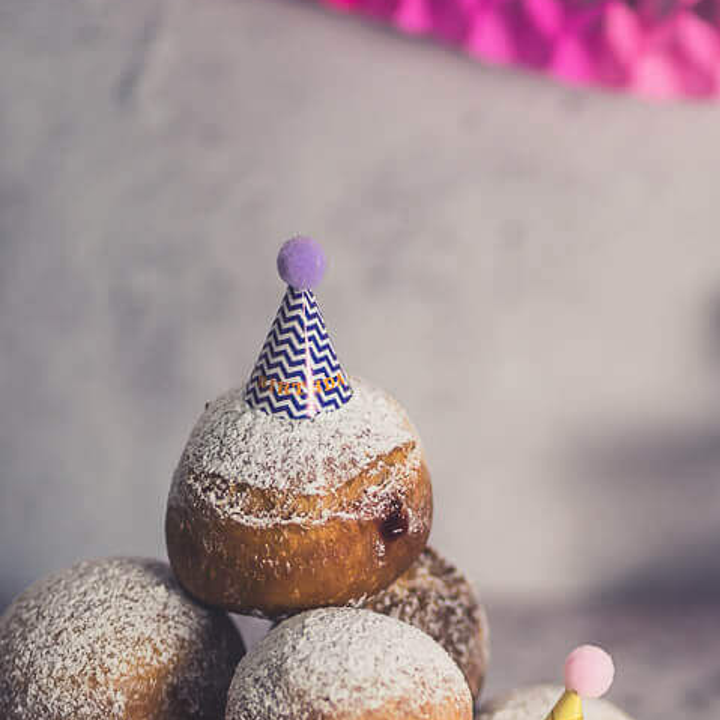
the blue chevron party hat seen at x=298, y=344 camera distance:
64 centimeters.
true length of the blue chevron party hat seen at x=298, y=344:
5 centimeters.
